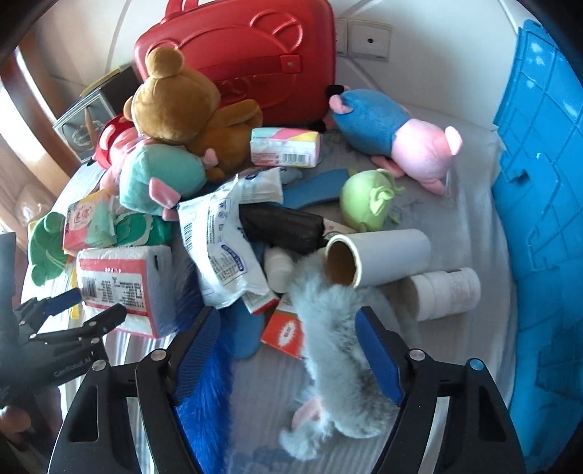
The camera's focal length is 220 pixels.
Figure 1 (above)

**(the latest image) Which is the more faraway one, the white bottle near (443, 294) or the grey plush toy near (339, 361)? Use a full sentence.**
Between the white bottle near (443, 294) and the grey plush toy near (339, 361), the object deeper in the scene is the white bottle.

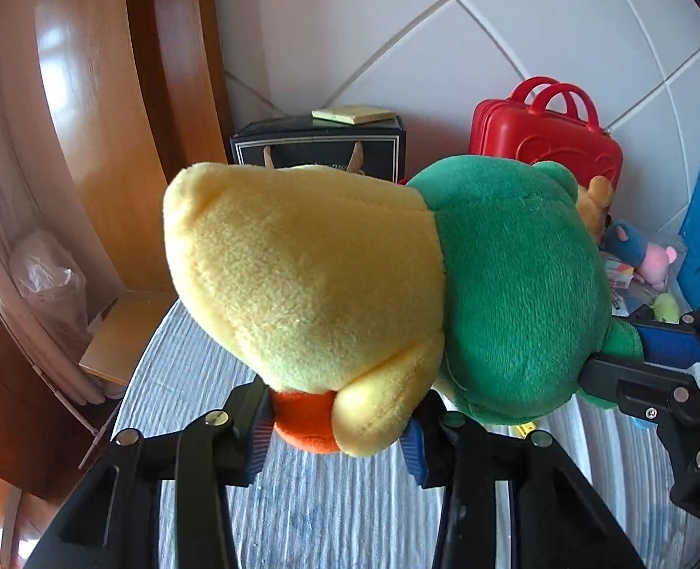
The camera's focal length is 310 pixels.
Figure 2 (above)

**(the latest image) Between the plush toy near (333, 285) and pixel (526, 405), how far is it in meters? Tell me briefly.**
Straight-line distance, pixel (526, 405) to the plush toy near (333, 285): 0.073 metres.

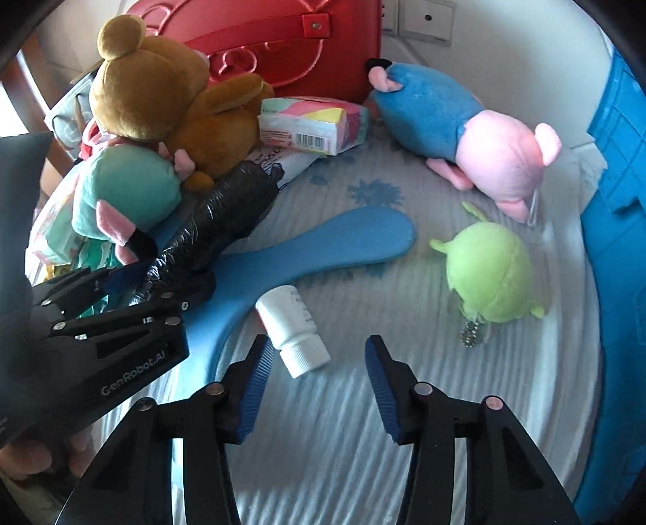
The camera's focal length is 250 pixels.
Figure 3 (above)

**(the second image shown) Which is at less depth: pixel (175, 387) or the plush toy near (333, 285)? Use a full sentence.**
For pixel (175, 387) versus the plush toy near (333, 285), closer to the camera is the plush toy near (333, 285).

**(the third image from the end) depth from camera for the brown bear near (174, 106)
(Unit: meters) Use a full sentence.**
The brown bear near (174, 106) lies at roughly 0.169 metres from the camera.

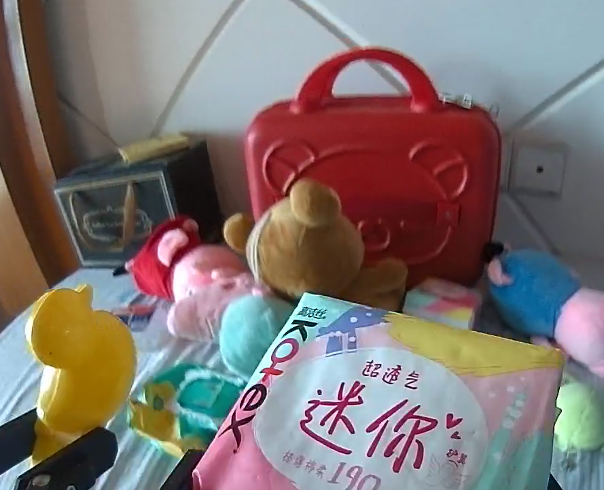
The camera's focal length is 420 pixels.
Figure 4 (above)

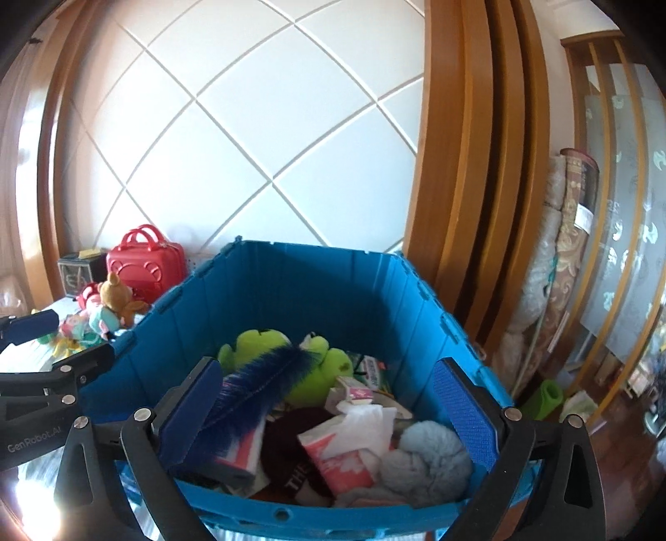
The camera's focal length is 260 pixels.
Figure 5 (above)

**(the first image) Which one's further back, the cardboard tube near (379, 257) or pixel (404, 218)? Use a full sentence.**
Looking at the cardboard tube near (379, 257) and pixel (404, 218), the one further back is pixel (404, 218).

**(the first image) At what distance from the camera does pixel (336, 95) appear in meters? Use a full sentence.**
In camera coordinates, pixel (336, 95) has a depth of 0.226 metres.

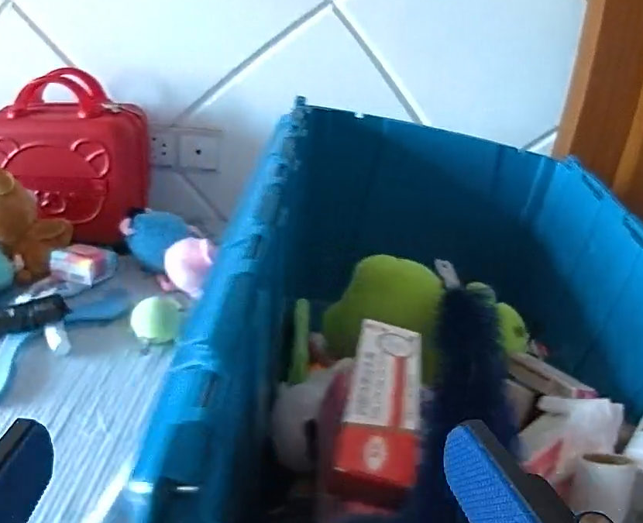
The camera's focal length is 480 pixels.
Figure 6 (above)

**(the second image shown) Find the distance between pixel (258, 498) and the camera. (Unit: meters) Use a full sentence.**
The distance from the camera to pixel (258, 498) is 0.222 metres.

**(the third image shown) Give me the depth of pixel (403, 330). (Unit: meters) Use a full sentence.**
The depth at pixel (403, 330) is 0.147 metres.

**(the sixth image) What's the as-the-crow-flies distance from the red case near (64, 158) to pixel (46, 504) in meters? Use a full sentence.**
A straight line from the red case near (64, 158) to pixel (46, 504) would be 0.511 metres long.

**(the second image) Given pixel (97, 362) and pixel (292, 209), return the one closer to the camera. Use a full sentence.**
Of pixel (97, 362) and pixel (292, 209), nearest the camera position is pixel (292, 209).

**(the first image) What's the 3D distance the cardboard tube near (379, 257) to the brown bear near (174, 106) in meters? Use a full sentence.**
From the cardboard tube near (379, 257) to the brown bear near (174, 106) it is 0.232 metres.

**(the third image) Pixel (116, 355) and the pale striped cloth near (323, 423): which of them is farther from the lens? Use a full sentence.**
Of pixel (116, 355) and the pale striped cloth near (323, 423), the one with the larger depth is the pale striped cloth near (323, 423).

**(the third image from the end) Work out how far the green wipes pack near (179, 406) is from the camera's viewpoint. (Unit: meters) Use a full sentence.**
The green wipes pack near (179, 406) has a depth from the camera of 0.372 metres.

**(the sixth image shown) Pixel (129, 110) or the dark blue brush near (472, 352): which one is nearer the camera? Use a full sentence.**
Of pixel (129, 110) and the dark blue brush near (472, 352), the shallower in depth is the dark blue brush near (472, 352).

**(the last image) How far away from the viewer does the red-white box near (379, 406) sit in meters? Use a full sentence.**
The red-white box near (379, 406) lies at roughly 0.251 metres from the camera.

